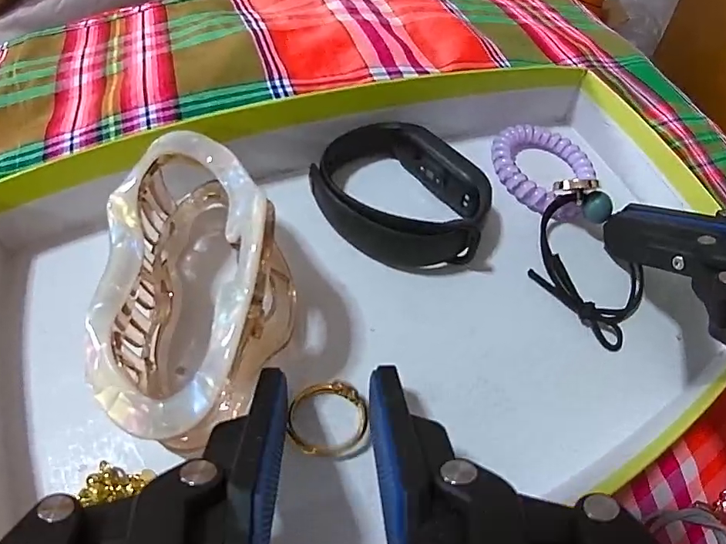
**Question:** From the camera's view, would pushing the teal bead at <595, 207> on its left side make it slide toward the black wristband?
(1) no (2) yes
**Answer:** 1

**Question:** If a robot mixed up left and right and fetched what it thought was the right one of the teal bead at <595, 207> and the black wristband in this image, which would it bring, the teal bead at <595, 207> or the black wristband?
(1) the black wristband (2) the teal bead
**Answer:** 1

